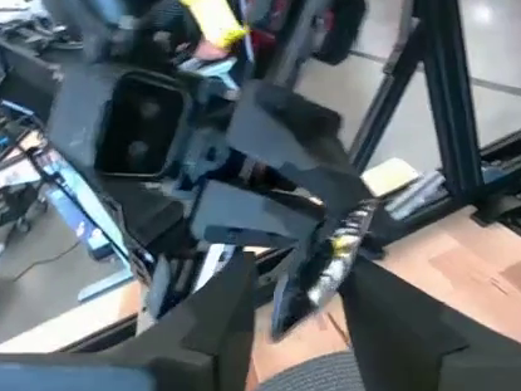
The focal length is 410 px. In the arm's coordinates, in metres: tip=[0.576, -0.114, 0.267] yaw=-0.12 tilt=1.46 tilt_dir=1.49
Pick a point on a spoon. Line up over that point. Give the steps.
Spoon: at (329, 258)
Going straight down, the gripper lands at: (312, 288)
Gap right in the picture ≈ 0.007 m
Gap up in the picture ≈ 0.006 m
Picture right, in the arm's axes = (cos(yaw), sin(yaw)) = (cos(-0.12), sin(-0.12)) = (0.993, -0.120)
Picture up, in the arm's axes = (-sin(yaw), cos(yaw)) = (0.120, 0.993)
Move = gap right · picture right + gap up · picture up = 0.007 · (0.993, -0.120) + 0.006 · (0.120, 0.993) = (0.008, 0.005) m
New position = tip + move = (0.576, -0.114) + (0.008, 0.005) = (0.584, -0.109) m
Distance to move = √(0.008² + 0.005²) = 0.009 m
Lined up before the move (within 0.02 m)? 0.009 < 0.02, so yes
